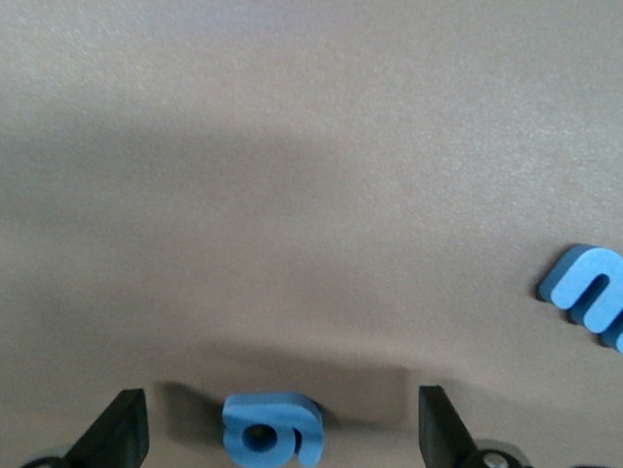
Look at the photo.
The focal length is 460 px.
Query: How far away does the surface at [67, 172] sit from the point where this was shot, in cm? Number only.
Result: 14.5
Query: Estimate the distance from the camera to the small blue letter at [273, 430]. [cm] Number only.
Result: 15.6
Query: Taking depth into account, what's the distance between the small blue letter at [273, 430] and the surface at [4, 394], in cm? Number only.
Result: 9.2
Query: Is the surface at [36, 456] out past 30 cm from the camera? Reply YES or NO.
Result: NO
Query: Say whether the surface at [142, 13] is located less than 30 cm from the camera that shot this. Reply YES or NO.
Result: YES
Query: What's the distance from my viewpoint to the surface at [326, 56], in cm? Number only.
Result: 13.9
